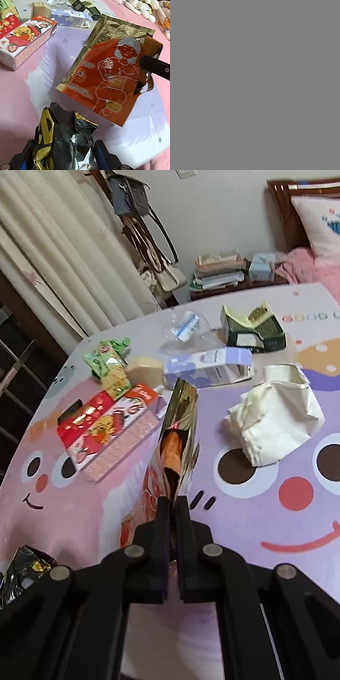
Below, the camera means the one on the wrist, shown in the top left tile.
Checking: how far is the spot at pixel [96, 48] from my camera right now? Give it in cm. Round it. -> about 19 cm
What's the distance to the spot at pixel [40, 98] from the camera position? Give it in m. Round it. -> about 0.19 m
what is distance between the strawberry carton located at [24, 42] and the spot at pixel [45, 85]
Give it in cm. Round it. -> about 8 cm
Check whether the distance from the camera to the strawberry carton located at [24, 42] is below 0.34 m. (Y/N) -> Y
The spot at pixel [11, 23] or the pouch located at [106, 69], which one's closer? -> the pouch located at [106, 69]
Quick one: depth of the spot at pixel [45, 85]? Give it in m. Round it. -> about 0.21 m
